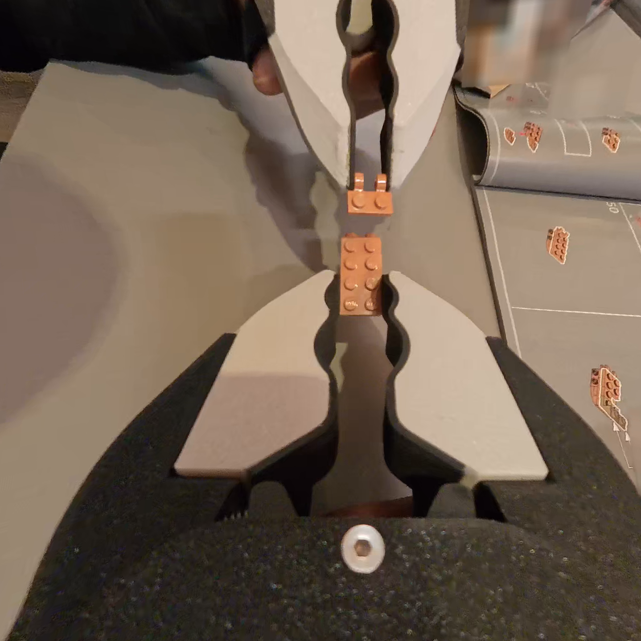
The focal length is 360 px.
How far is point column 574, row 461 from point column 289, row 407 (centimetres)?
About 5.5 centimetres
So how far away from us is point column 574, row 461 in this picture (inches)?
About 2.4 inches
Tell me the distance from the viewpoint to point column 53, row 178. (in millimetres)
About 226 millimetres
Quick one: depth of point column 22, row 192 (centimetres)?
About 22.0 centimetres
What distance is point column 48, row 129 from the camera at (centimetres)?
About 24.4 centimetres
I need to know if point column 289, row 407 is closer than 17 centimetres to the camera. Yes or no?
Yes
